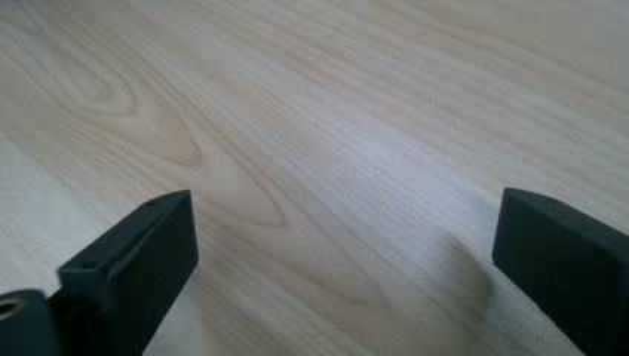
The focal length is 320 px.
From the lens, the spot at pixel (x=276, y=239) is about 10.5cm away.
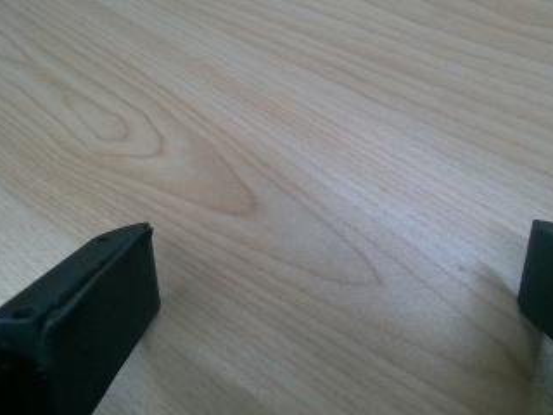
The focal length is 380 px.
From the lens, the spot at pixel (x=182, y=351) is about 9.3cm away.
